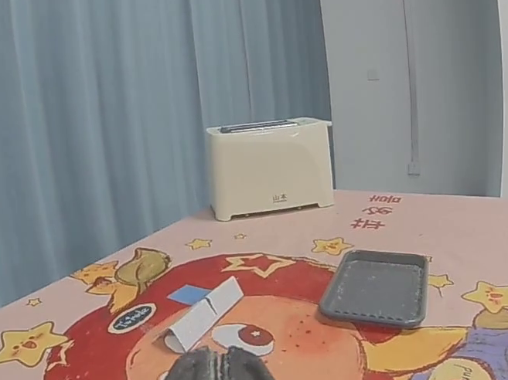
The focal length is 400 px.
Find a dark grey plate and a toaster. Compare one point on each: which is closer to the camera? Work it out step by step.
Dark grey plate: at (379, 286), depth ~ 42.3 cm
Toaster: at (265, 166), depth ~ 70.1 cm
Comparison: 42.3 < 70.1
Answer: dark grey plate
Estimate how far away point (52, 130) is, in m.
1.080
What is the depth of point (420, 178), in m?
2.578
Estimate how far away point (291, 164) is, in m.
0.706
